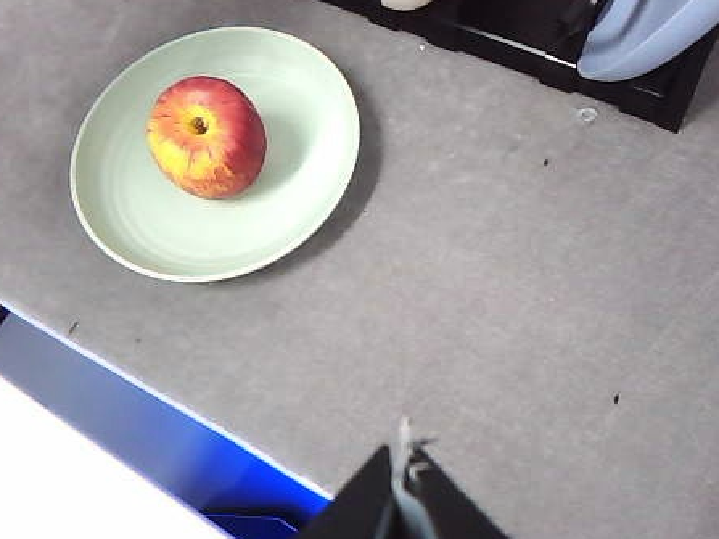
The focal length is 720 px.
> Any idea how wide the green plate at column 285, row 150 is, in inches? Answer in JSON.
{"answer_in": 7.7}
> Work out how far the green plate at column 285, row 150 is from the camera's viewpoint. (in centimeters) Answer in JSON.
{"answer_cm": 50.7}
